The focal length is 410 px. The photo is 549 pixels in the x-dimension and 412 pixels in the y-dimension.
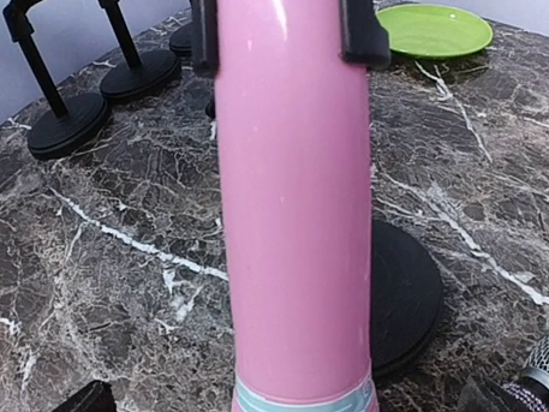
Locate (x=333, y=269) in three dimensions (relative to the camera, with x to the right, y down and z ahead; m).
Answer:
(0.012, 0.013, 0.083)

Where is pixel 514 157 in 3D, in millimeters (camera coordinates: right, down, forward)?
(189, -38, 285)

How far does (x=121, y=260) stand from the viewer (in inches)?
11.44

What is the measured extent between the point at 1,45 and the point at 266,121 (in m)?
0.653

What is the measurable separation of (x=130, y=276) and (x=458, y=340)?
218mm

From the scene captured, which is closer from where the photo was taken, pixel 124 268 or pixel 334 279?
pixel 334 279

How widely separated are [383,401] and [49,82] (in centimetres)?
44.6

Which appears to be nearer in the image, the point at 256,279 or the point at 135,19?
the point at 256,279

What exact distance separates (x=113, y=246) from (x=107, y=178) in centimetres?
9.1

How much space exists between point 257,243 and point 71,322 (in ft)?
0.777

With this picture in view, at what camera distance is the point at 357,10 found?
7.0 cm

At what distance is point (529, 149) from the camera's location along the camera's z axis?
11.32 inches

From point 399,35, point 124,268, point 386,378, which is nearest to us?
point 386,378

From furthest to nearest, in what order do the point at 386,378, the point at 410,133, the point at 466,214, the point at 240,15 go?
the point at 410,133, the point at 466,214, the point at 386,378, the point at 240,15

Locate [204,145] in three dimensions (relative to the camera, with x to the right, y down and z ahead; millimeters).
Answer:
(-63, -54, 366)

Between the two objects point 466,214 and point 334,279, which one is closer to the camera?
point 334,279

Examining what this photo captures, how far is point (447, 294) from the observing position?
0.732 feet

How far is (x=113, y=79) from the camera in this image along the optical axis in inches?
18.92

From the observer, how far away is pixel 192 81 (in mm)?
463

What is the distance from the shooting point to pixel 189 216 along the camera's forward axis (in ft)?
1.011

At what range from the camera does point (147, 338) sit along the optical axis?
24.1cm

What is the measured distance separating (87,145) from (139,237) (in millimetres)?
174

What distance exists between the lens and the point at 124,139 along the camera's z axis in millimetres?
403
